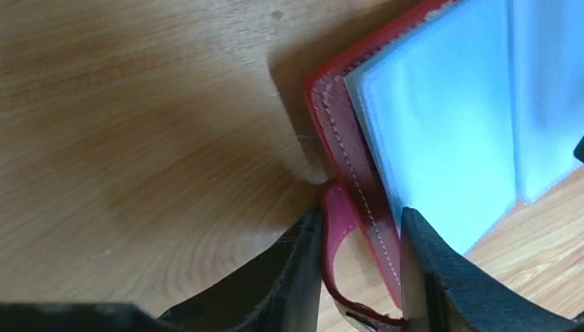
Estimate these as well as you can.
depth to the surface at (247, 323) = 0.067 meters
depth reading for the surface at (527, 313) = 0.069 meters
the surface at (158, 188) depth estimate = 0.126 meters
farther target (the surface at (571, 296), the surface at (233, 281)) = The surface at (571, 296)
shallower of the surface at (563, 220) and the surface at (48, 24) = The surface at (48, 24)
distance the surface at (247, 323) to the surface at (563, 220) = 0.215 meters
